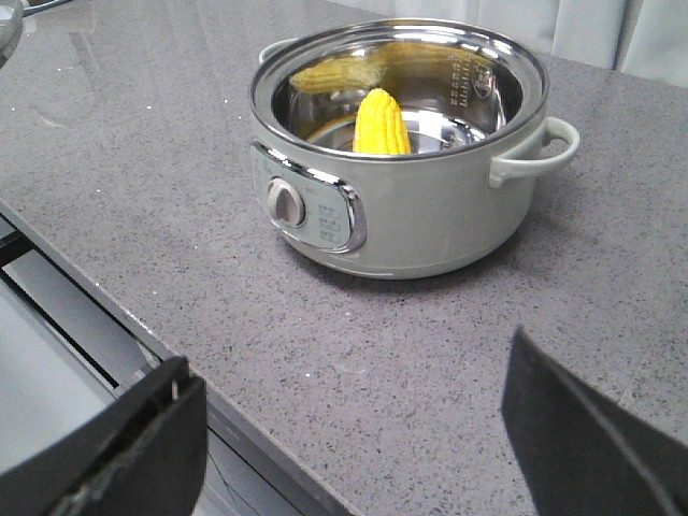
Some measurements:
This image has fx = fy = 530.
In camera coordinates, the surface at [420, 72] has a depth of 20.2in.
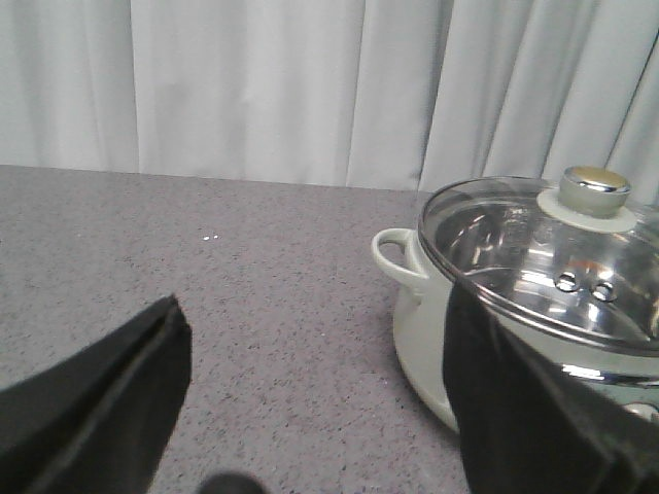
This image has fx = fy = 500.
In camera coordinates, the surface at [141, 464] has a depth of 3.5in.
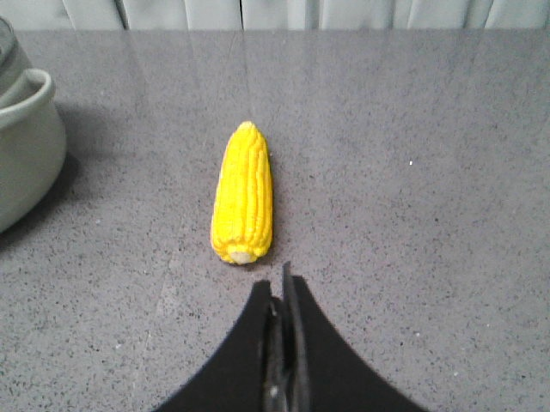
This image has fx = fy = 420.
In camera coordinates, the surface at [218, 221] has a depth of 13.6in.
